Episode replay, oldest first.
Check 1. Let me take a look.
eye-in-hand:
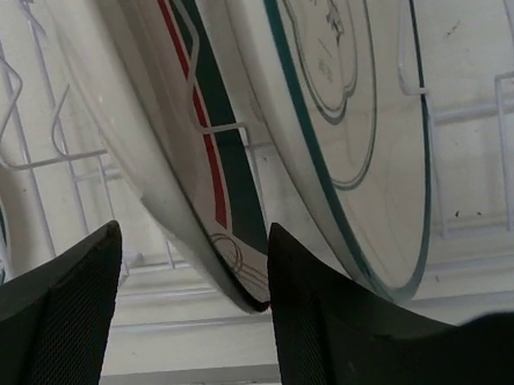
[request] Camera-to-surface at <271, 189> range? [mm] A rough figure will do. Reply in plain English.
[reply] The z-distance from the camera to the surface at <271, 189> is 272 mm.
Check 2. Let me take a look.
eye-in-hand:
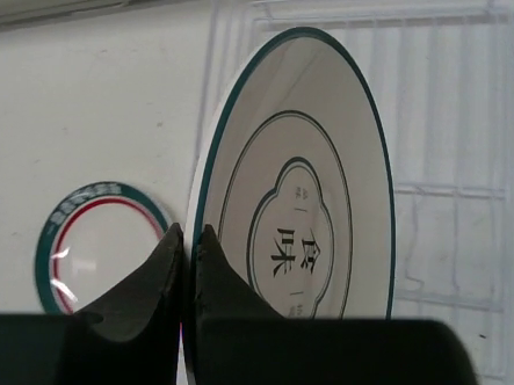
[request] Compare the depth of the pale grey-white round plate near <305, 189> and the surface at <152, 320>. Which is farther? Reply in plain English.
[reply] Comparing how far the pale grey-white round plate near <305, 189> and the surface at <152, 320> are from the camera, the farther is the pale grey-white round plate near <305, 189>.
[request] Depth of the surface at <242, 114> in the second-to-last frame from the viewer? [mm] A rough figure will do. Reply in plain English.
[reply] The camera sees the surface at <242, 114> in the second-to-last frame at a depth of 262 mm.
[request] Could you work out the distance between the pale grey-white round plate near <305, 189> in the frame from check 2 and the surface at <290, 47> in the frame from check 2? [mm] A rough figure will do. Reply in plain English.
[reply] A string stretched from the pale grey-white round plate near <305, 189> in the frame from check 2 to the surface at <290, 47> in the frame from check 2 would measure 67 mm.
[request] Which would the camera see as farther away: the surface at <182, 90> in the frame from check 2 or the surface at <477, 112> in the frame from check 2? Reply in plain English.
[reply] Between the surface at <182, 90> in the frame from check 2 and the surface at <477, 112> in the frame from check 2, the more distant from the lens is the surface at <182, 90> in the frame from check 2.
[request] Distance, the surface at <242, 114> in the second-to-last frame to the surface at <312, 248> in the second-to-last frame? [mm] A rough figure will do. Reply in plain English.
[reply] The real-world distance between the surface at <242, 114> in the second-to-last frame and the surface at <312, 248> in the second-to-last frame is approximately 90 mm.
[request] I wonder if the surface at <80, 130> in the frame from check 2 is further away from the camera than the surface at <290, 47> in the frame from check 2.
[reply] yes
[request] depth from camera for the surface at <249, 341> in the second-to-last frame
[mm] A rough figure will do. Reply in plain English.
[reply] As far as I can tell, the surface at <249, 341> in the second-to-last frame is 294 mm from the camera.
